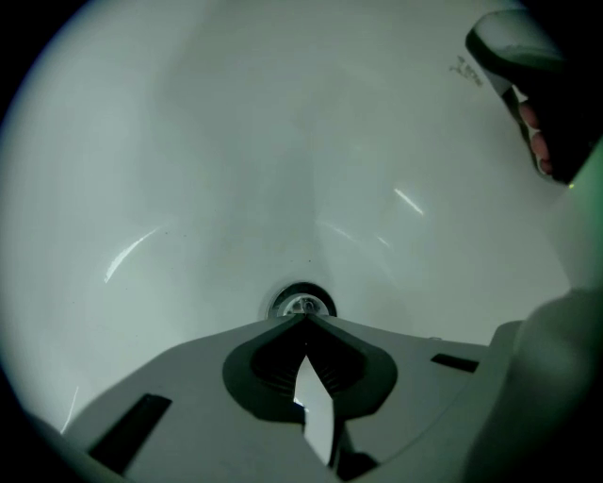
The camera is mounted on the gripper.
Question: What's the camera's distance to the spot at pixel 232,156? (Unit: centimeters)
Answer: From where the picture was taken, the spot at pixel 232,156 is about 17.6 cm away.

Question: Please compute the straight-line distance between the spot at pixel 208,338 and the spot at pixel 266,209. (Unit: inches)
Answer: The direct distance between the spot at pixel 208,338 and the spot at pixel 266,209 works out to 6.2 in.

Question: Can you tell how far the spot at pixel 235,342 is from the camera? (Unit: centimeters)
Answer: In this image, the depth of the spot at pixel 235,342 is roughly 6.7 cm.

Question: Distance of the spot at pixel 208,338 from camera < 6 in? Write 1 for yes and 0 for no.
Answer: 1

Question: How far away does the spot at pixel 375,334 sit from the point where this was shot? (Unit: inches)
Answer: The spot at pixel 375,334 appears at a camera distance of 2.9 in.

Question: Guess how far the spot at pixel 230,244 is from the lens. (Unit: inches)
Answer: In this image, the depth of the spot at pixel 230,244 is roughly 7.1 in.

